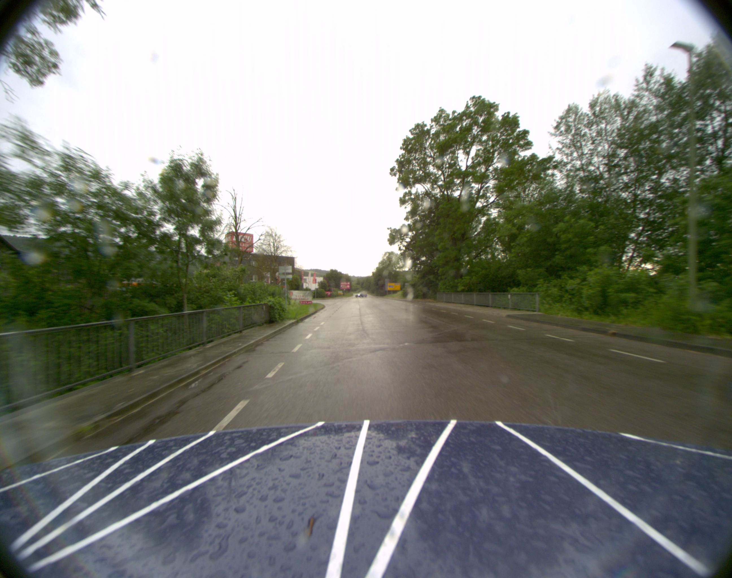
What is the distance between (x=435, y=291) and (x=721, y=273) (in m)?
25.8

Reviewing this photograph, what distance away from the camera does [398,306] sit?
2462 cm

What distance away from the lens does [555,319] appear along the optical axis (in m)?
11.4

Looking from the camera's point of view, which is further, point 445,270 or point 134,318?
point 445,270

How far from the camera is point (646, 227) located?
68.5 ft

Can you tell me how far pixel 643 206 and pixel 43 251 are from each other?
106 feet

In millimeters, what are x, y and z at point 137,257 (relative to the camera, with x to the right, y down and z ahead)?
(-7908, -1189, 8833)

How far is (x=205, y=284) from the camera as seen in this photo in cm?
1436

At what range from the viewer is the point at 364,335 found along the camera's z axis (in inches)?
369

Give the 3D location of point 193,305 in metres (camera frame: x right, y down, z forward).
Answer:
(-8.20, 0.63, 12.15)

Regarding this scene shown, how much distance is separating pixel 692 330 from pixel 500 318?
6306 millimetres

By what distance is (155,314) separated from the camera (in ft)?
29.6

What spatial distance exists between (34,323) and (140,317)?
10.3 feet

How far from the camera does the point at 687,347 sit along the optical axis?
706cm

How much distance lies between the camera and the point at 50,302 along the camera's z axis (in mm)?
8049

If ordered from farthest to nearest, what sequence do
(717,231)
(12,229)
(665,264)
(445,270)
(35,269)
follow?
1. (445,270)
2. (665,264)
3. (717,231)
4. (35,269)
5. (12,229)

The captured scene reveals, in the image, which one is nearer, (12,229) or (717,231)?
(12,229)

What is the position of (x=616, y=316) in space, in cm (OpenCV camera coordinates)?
(969, 95, 1001)

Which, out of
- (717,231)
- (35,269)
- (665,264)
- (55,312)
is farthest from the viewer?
(665,264)

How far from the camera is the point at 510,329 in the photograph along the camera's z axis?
9.81 meters

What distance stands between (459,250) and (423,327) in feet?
60.8

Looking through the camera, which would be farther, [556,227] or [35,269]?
[556,227]

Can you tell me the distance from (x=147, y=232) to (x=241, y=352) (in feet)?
27.0
